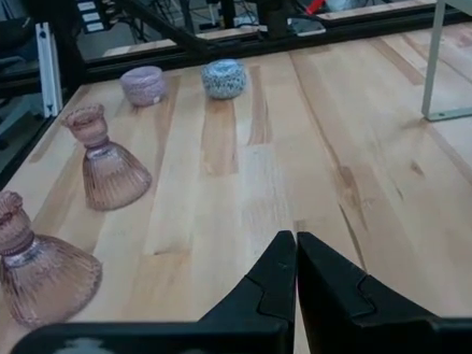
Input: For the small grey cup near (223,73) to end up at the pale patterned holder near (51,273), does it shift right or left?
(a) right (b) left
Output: b
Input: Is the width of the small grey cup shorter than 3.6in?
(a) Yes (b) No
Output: a
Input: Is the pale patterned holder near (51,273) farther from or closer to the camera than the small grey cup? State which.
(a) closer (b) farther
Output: a
